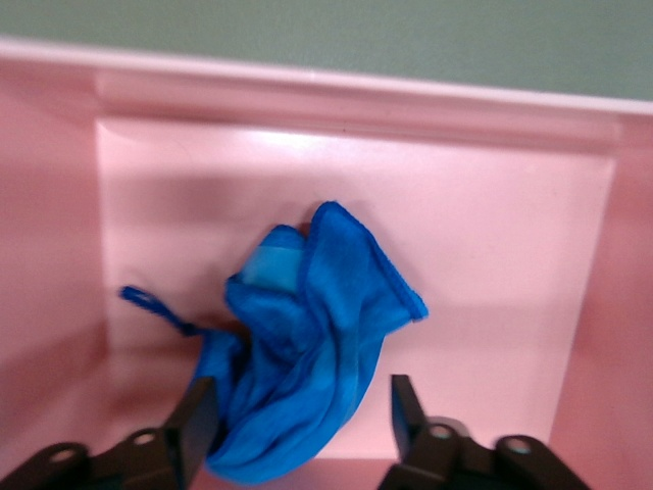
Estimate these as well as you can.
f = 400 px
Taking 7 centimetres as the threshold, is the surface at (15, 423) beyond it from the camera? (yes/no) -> yes
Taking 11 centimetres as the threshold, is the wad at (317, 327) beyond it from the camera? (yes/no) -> yes
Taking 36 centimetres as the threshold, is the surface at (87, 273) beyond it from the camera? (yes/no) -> no
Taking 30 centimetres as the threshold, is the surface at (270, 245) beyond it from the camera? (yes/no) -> no
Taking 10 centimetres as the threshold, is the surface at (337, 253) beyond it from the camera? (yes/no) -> yes
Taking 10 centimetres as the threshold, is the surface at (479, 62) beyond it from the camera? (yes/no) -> yes
